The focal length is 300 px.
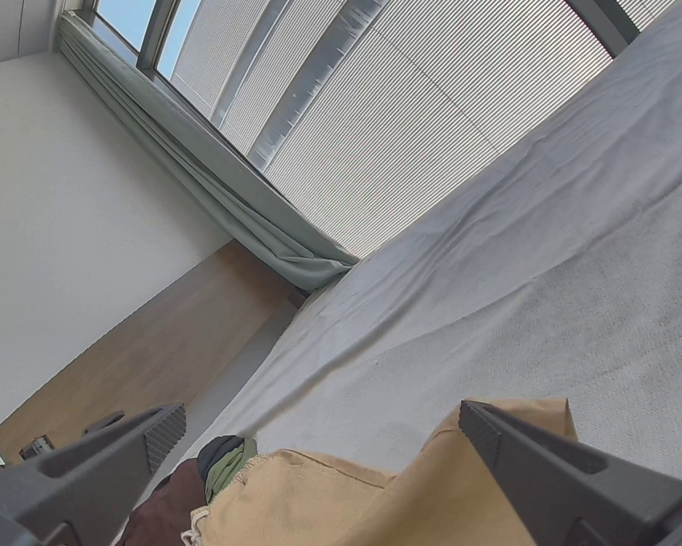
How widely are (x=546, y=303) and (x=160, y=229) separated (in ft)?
4.601

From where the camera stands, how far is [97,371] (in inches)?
30.52

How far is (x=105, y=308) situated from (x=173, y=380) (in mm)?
376

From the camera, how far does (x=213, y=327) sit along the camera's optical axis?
1120 millimetres

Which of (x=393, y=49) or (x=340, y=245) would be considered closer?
(x=393, y=49)

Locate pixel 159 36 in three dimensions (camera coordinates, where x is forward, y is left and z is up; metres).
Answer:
(1.116, 0.945, 1.243)

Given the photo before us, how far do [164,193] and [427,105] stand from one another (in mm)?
1251

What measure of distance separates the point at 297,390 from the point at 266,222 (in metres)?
0.871

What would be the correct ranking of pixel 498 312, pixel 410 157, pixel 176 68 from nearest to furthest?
pixel 498 312, pixel 410 157, pixel 176 68

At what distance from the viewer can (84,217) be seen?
98.3 cm

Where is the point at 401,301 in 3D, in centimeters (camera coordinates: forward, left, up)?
(56.5, -11.5, -5.4)

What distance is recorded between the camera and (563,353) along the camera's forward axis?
20.3cm

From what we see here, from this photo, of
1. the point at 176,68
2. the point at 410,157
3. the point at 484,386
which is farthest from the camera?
the point at 176,68

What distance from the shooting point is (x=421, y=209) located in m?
1.141

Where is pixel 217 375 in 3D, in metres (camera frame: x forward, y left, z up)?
(1.032, 0.459, -0.391)

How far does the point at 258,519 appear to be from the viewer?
0.268 m

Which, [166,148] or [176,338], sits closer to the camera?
[176,338]

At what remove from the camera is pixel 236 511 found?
0.943ft

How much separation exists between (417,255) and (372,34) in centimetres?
82.0

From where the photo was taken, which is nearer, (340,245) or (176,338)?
(176,338)

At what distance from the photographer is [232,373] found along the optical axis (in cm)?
107.5

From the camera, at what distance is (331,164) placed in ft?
3.868

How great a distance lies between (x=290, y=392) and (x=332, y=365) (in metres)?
0.111
